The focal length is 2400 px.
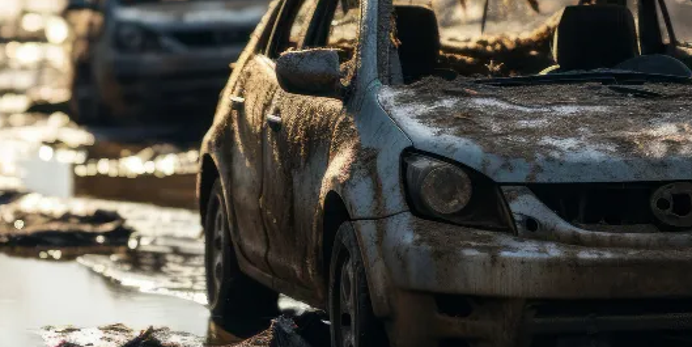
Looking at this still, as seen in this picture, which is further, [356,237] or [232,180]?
[232,180]

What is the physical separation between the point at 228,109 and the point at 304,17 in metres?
0.79

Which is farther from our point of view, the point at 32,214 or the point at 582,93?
the point at 32,214

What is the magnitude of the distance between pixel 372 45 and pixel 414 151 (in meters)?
0.84

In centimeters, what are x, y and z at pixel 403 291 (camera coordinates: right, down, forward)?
(17, 35, 713)

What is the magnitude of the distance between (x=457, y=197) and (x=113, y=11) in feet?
42.9

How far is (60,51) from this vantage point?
3442cm

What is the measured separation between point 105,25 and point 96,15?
50 cm

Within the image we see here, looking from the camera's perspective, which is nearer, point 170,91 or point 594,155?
point 594,155

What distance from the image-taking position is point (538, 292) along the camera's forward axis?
22.7ft

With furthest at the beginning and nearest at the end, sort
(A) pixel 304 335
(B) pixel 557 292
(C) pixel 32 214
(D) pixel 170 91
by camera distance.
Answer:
1. (D) pixel 170 91
2. (C) pixel 32 214
3. (A) pixel 304 335
4. (B) pixel 557 292

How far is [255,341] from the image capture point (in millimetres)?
8539

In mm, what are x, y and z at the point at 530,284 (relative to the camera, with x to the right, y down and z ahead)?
(532, 321, 6917)

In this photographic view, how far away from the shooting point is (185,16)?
783 inches

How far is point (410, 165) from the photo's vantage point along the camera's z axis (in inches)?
287

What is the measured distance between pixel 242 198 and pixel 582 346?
8.27 feet

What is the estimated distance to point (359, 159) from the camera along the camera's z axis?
24.8 ft

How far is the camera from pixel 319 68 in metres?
7.97

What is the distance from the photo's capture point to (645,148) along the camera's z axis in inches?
283

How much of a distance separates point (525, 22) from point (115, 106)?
37.2 feet

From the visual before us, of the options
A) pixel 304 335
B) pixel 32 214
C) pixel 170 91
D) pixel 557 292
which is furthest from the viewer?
pixel 170 91

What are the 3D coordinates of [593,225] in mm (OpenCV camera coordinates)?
(729, 154, 7071)

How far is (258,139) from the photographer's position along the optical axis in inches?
355
